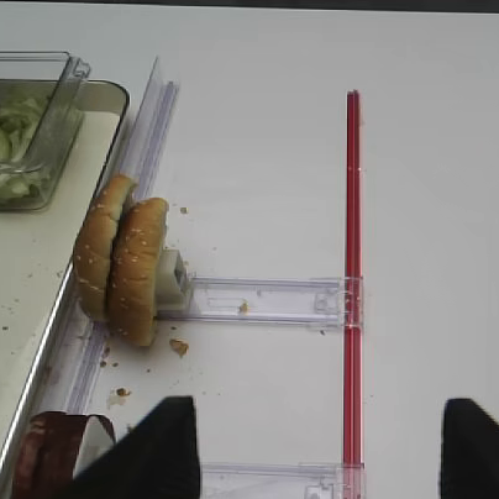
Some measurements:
the red strip depth along approach from the fingertips: 18.7 centimetres
Gripper-view vertical move to the red strip: Down
the pale bun @ [132, 311] along-axis offset from the fingertips: 21.0 centimetres
